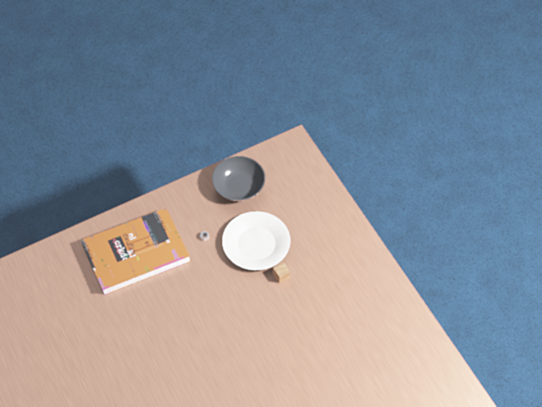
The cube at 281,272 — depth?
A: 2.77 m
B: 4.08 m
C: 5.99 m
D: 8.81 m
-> A
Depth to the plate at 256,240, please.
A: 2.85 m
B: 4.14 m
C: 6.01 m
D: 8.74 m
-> A
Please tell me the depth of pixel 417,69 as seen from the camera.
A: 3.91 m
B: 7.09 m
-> A
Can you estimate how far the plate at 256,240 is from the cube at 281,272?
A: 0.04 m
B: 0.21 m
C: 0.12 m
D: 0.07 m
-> C
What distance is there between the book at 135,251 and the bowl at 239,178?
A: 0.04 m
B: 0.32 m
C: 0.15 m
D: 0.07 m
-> B
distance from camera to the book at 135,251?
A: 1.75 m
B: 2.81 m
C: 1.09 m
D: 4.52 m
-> B
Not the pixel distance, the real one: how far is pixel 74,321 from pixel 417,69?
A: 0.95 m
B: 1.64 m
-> B
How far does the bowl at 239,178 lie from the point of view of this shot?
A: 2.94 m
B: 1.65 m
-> A
